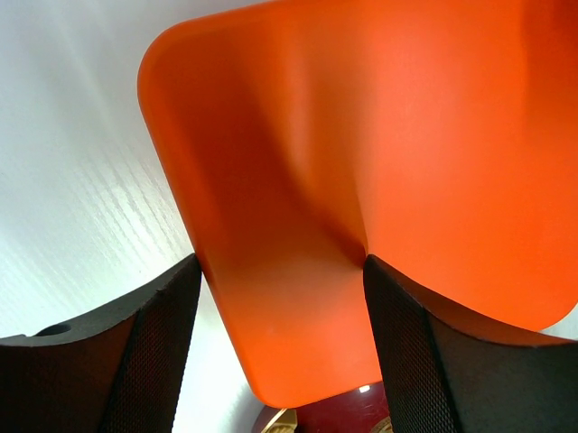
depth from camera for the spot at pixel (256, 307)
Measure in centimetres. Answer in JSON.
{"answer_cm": 14.7}
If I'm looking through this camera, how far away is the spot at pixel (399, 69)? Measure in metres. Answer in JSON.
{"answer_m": 0.120}
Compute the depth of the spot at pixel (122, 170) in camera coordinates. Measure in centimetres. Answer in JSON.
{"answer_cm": 17.7}
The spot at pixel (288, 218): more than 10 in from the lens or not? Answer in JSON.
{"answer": false}
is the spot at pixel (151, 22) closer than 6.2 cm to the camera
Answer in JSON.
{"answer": false}
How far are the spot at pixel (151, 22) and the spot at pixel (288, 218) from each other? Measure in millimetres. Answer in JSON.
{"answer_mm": 106}
